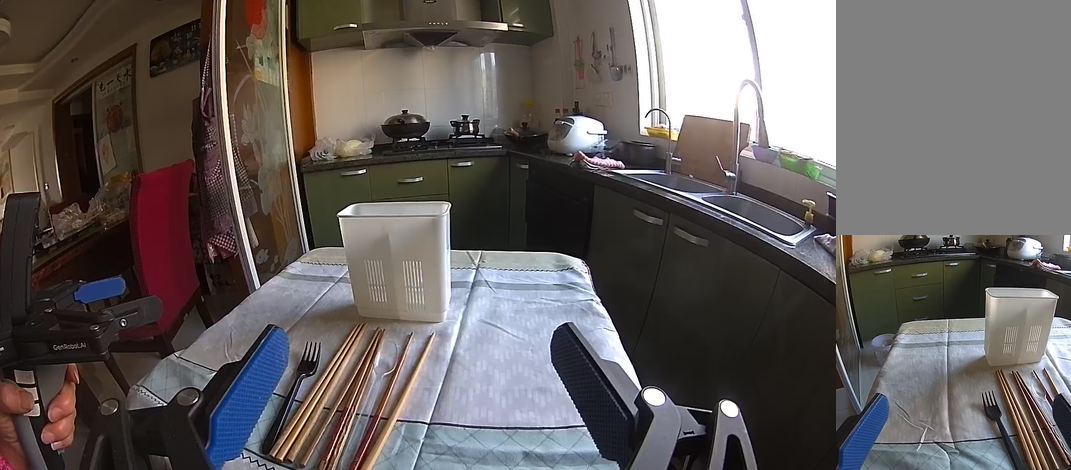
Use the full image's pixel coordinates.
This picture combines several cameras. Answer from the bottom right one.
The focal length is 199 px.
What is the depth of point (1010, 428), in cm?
28.6
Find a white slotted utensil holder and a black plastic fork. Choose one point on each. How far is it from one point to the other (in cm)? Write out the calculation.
White slotted utensil holder: pixel (1020, 326), depth ≈ 38.5 cm
Black plastic fork: pixel (1003, 434), depth ≈ 27.6 cm
Offset across the image ≈ 17.7 cm
Depth offset = 38.5 - 27.6 = 10.9 cm
Distance = sqrt(offset across the image^2 + depth offset^2) = sqrt(17.7^2 + 10.9^2) = 20.8 cm
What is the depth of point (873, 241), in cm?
178.4
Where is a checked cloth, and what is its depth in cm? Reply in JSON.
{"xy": [939, 375], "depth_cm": 40.0}
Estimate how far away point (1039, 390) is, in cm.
36.3
